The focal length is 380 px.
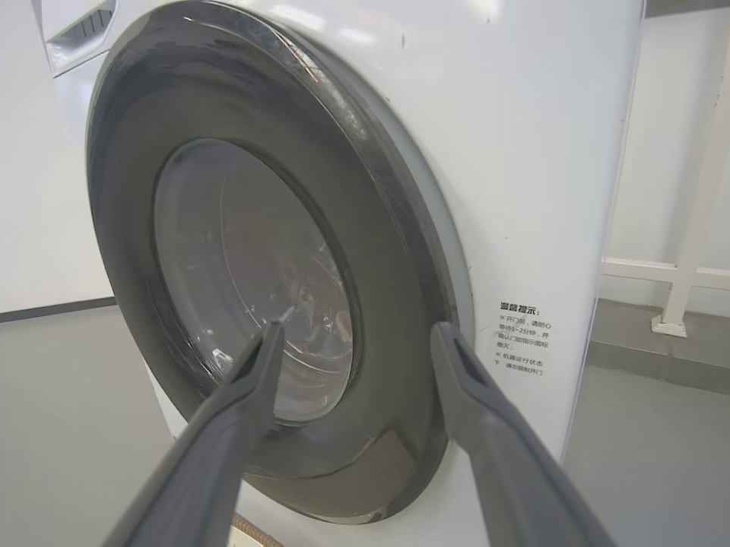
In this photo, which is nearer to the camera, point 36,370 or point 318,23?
point 318,23

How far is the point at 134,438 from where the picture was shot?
0.762 meters

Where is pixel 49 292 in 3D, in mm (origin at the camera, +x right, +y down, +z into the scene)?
(-1229, 73, 1343)

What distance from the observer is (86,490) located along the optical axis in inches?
25.38

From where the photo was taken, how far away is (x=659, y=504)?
554 millimetres

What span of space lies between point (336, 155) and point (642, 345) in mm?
861

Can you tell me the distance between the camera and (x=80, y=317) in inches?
54.37

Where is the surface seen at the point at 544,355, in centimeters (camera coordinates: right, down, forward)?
(10.4, 4.7, 21.7)

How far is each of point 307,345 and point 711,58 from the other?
2.805 ft

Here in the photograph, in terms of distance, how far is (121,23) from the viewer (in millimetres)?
319

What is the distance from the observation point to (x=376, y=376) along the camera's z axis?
0.837 feet

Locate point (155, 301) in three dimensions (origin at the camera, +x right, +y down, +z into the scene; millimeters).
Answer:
(-257, 34, 438)

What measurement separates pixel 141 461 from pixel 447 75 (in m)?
0.858

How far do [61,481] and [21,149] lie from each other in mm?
1164

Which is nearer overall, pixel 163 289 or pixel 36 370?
pixel 163 289

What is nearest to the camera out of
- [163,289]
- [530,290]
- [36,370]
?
[530,290]

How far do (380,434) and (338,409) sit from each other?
54 millimetres

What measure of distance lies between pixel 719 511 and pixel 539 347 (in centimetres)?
61.4

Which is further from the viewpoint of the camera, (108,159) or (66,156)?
(66,156)

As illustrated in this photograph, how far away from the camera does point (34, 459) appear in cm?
71.9

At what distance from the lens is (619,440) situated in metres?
0.659

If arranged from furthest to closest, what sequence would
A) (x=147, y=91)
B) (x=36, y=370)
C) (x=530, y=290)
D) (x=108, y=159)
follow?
(x=36, y=370) → (x=108, y=159) → (x=147, y=91) → (x=530, y=290)

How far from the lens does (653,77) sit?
693mm
